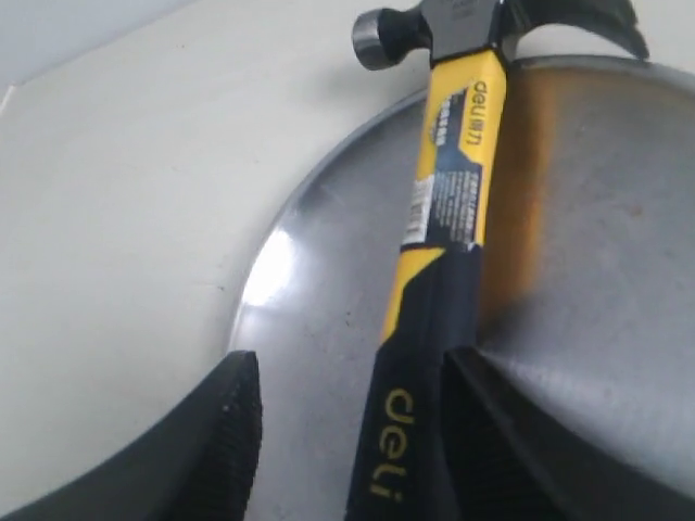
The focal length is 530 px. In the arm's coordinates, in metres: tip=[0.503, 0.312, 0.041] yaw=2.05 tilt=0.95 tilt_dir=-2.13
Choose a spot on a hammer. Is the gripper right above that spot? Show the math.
Hammer: at (402, 482)
Spot straight below the gripper: (407, 403)
Offset right in the image ~ -0.002 m
Offset up in the image ~ -0.018 m
Image right, in the arm's axes = (cos(yaw), sin(yaw)) = (cos(2.05), sin(2.05)) = (-0.461, 0.887)
Image up, in the arm's axes = (-sin(yaw), cos(yaw)) = (-0.887, -0.461)
Move = offset right * image right + offset up * image up = -0.002 * (-0.461, 0.887) + (-0.018) * (-0.887, -0.461) = (0.017, 0.007) m
New position = tip + move = (0.503, 0.312) + (0.017, 0.007) = (0.520, 0.319) m
Distance to move = sqrt(0.017**2 + 0.007**2) = 0.018 m
Lined up (within 0.02 m)? 0.018 < 0.02, so yes
